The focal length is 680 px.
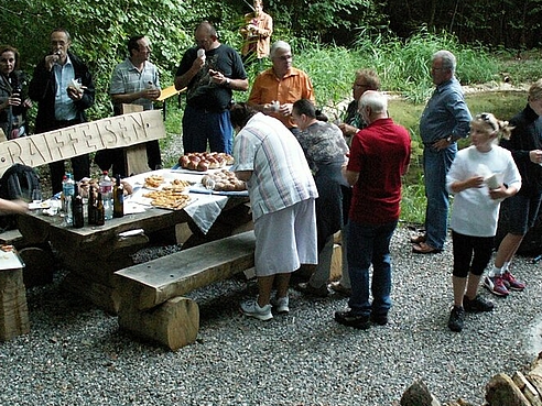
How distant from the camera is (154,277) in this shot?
468 centimetres

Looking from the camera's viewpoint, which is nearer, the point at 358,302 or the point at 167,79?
the point at 358,302

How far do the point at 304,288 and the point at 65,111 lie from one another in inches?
115

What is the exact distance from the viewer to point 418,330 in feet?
16.3

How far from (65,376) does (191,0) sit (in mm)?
10651

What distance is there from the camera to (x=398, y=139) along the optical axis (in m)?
4.60

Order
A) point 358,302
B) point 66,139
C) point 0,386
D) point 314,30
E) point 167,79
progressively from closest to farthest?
point 0,386
point 358,302
point 66,139
point 167,79
point 314,30

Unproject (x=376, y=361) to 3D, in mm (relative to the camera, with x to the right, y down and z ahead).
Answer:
(699, 1053, 4520)

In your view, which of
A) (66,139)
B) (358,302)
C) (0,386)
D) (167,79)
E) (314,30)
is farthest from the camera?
(314,30)

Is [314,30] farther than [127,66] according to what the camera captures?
Yes

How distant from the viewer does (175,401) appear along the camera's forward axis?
4.02m

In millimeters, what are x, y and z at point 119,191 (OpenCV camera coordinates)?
(-1084, -80, 4940)

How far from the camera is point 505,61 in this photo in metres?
18.4

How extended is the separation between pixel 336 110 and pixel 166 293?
6516 millimetres

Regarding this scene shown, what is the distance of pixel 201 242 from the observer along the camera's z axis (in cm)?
609

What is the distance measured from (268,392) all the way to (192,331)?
0.81m

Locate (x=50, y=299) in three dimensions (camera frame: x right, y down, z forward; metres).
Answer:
(-1.72, 0.75, 5.40)

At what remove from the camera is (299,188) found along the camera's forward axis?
491cm

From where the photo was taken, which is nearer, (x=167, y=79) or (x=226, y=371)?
(x=226, y=371)

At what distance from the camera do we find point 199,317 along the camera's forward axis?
513cm

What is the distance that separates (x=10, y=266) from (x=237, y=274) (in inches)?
78.5

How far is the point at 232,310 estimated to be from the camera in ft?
17.3

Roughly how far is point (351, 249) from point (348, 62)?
9417 mm
